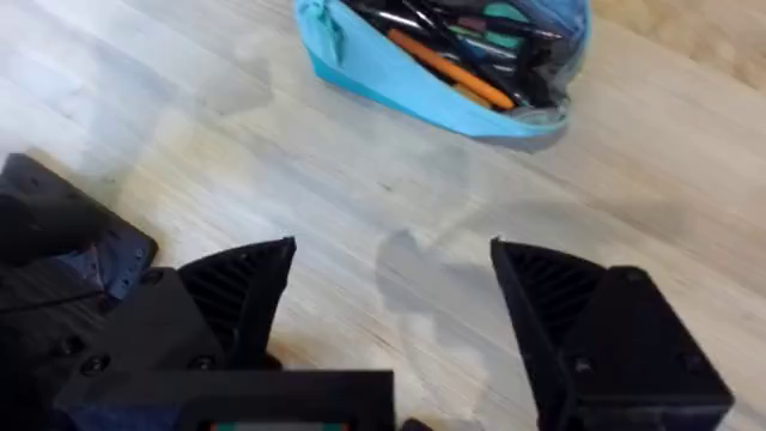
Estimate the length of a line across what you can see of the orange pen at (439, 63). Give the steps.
True size: about 11.7 cm
Endpoints: (388, 32), (513, 107)
Size in the image = sqrt((513 - 388)^2 + (107 - 32)^2) = 146 px
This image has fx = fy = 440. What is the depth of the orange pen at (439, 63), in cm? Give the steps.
Distance from the camera = focal length * true size / size in the image = 440 * 11.7 / 146 = 35.3 cm
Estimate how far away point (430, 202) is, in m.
0.397
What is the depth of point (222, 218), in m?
0.438
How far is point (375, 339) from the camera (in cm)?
41.1
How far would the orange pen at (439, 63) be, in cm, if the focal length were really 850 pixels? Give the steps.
Distance from the camera = focal length * true size / size in the image = 850 * 11.7 / 146 = 68.1 cm
